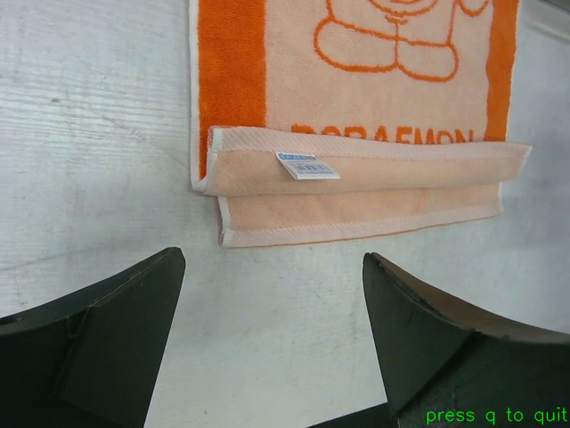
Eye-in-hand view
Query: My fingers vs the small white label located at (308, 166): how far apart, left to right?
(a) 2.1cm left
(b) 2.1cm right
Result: b
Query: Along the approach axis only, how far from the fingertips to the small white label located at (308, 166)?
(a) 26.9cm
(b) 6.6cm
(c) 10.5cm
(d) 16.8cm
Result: c
